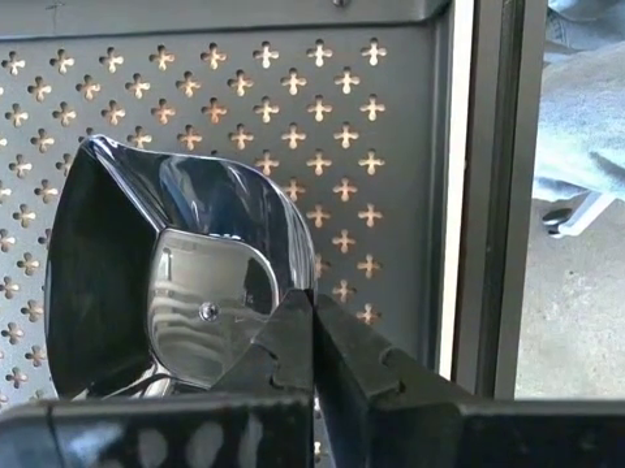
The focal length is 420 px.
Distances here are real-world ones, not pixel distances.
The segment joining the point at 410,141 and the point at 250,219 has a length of 55 millimetres.
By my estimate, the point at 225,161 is 127 millimetres from the camera.
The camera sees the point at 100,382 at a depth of 125 millimetres.
